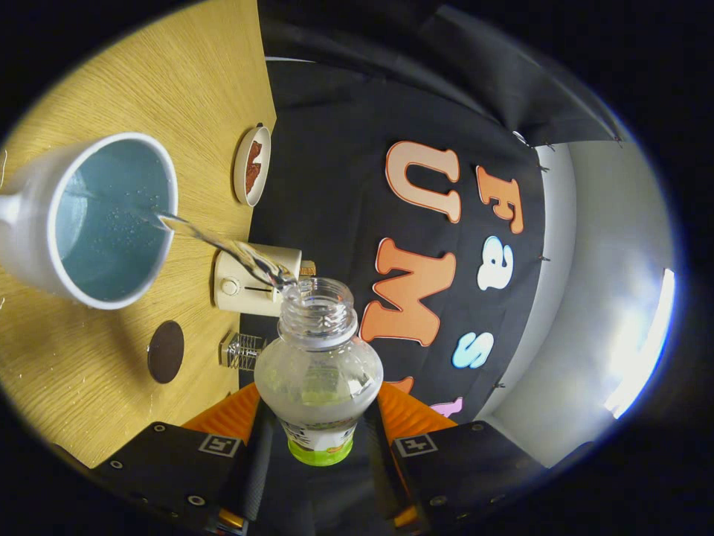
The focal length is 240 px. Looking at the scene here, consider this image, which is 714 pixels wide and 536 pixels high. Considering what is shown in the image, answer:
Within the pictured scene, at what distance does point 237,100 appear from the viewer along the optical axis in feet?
0.947

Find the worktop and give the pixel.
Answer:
(84, 387)

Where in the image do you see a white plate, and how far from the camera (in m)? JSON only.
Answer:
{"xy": [252, 165], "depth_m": 0.450}

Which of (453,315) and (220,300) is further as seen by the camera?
(453,315)

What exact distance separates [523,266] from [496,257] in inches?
8.95

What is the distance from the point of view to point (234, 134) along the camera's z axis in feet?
1.105

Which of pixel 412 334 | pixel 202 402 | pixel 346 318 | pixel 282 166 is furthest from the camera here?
pixel 412 334

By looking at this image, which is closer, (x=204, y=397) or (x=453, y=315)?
(x=204, y=397)

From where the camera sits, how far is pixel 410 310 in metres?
0.750

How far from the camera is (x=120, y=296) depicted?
6.1cm

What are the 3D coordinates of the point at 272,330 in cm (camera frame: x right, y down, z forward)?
(-23.5, 20.5, 64.0)

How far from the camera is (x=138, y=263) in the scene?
7.6cm

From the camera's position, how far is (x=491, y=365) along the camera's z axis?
0.941 metres

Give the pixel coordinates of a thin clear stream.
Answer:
(230,246)

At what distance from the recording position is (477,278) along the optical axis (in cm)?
83.7

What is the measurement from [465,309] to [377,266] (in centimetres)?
40.4

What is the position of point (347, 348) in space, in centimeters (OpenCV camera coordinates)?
(-0.3, 3.9, 9.7)

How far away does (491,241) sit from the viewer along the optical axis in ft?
2.787

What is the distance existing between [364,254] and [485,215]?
0.539 m

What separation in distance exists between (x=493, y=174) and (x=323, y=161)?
72.5cm
